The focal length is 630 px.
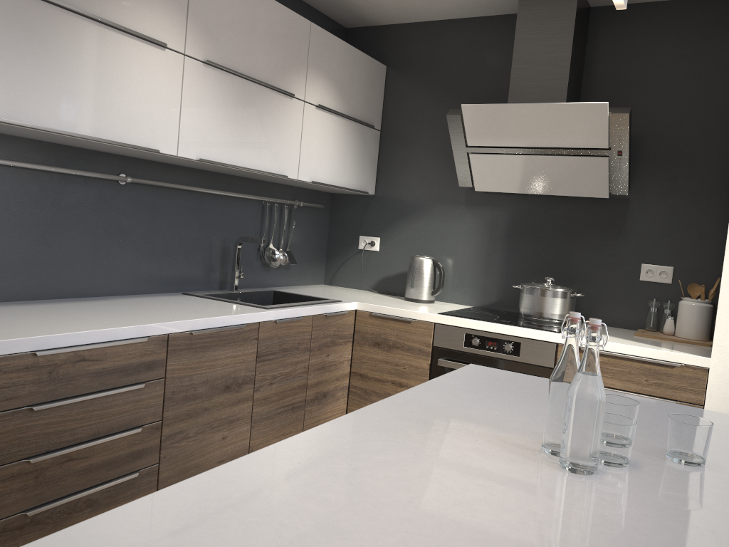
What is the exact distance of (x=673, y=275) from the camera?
313 cm

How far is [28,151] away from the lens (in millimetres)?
2305

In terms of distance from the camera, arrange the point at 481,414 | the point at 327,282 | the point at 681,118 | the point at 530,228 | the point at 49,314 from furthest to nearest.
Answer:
the point at 327,282 → the point at 530,228 → the point at 681,118 → the point at 49,314 → the point at 481,414

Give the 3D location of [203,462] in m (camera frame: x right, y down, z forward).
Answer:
(-0.62, 0.73, 2.43)

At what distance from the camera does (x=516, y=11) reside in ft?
11.4

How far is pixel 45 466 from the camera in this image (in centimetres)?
184

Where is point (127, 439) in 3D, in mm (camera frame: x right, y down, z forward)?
(-786, 550, 2096)

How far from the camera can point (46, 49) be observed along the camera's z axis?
6.53 ft

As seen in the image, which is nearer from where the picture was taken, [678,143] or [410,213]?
[678,143]

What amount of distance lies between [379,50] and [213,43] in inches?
61.1

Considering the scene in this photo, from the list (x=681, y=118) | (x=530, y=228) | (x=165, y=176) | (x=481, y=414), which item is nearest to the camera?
(x=481, y=414)

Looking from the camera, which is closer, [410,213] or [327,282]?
[410,213]

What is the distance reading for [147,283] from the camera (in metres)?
2.86

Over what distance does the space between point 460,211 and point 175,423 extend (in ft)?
6.80

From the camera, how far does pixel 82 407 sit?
6.32ft

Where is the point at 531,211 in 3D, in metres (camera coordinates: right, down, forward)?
(0.92, -0.34, 3.47)

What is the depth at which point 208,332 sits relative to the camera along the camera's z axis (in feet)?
7.72

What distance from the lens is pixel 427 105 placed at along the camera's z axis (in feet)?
12.4

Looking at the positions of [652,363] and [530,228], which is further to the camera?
[530,228]

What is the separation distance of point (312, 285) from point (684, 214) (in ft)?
6.97

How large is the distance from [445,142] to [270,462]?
117 inches

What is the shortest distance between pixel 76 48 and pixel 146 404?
1.21 m

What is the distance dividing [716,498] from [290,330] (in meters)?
2.02
